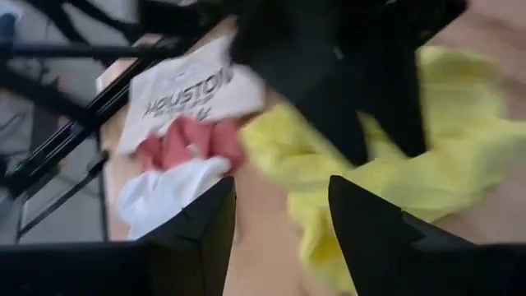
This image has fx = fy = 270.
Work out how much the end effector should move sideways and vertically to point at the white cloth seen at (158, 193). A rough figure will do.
That's 13 cm left and 11 cm down.
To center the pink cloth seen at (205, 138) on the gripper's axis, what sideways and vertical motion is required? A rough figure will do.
To center the pink cloth seen at (205, 138) on the tool axis, the gripper moves 9 cm left and 6 cm down.
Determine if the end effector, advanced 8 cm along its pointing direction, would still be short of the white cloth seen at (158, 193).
Yes.
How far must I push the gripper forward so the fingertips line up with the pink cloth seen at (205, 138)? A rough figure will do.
The pink cloth seen at (205, 138) is 24 cm ahead.
